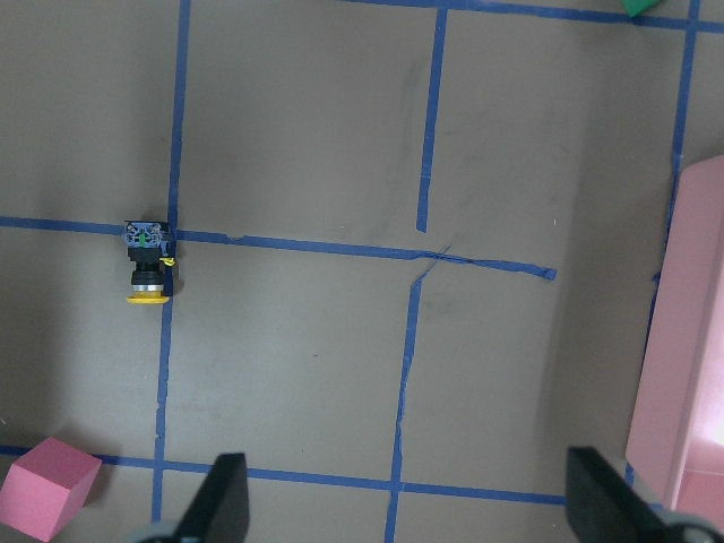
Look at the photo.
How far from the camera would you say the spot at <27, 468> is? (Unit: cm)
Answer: 47.8 cm.
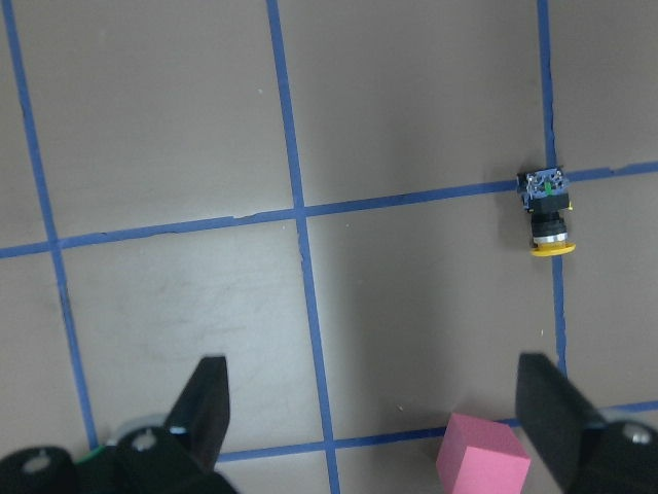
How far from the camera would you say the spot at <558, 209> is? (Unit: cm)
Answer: 42.4 cm.
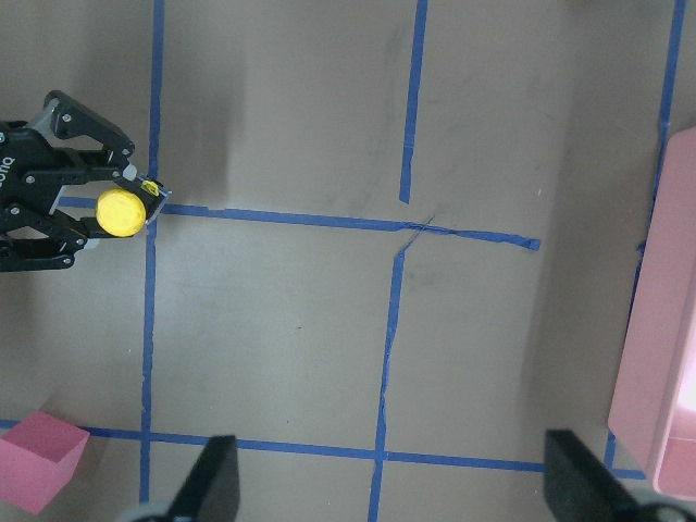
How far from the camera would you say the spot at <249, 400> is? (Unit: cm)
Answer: 51.6 cm.
